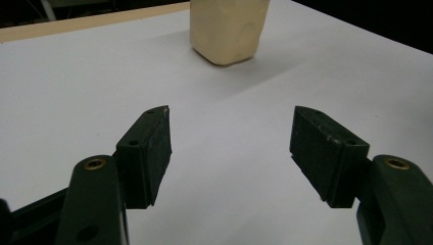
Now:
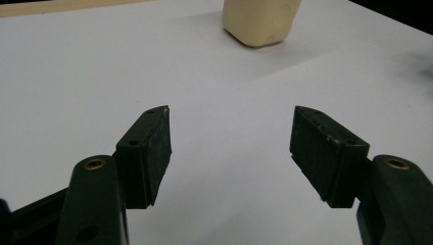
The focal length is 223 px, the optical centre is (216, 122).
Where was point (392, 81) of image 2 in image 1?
[361, 91]
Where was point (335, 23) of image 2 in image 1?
[305, 35]
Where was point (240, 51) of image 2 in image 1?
[209, 70]
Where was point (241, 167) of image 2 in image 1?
[205, 199]
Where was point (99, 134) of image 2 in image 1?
[53, 174]
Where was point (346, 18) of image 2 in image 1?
[316, 29]
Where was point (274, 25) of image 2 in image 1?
[240, 43]
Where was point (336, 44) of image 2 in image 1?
[306, 56]
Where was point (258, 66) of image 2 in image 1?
[227, 86]
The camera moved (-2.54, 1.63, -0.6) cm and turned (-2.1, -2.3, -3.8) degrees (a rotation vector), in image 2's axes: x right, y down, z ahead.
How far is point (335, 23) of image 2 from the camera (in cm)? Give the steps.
Same point in image 1: (305, 35)
Lens distortion: small
With the camera's turn undone = (305, 35) rotated by (2.1, 2.3, 3.8) degrees = (323, 30)
Shift in x = 323 - 335 = -12 px
Pixels from centre = 323 - 216 = 107 px
Depth = (focal length * move right - pixels from centre * move ahead) / shift = (223 * (-2.54) - 107 * (-0.6)) / (-12) = (-566.42 - (-64.2)) / (-12) = -502.22 / (-12) = 41.9 cm
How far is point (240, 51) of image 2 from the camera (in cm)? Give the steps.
Same point in image 1: (209, 70)
Lens distortion: small
With the camera's turn undone = (209, 70) rotated by (2.1, 2.3, 3.8) degrees = (222, 61)
Shift in x = 222 - 240 = -18 px
Pixels from centre = 222 - 216 = 6 px
Depth = (focal length * move right - pixels from centre * move ahead) / shift = (223 * (-2.54) - 6 * (-0.6)) / (-18) = (-566.42 - (-3.6)) / (-18) = -562.82 / (-18) = 31.3 cm
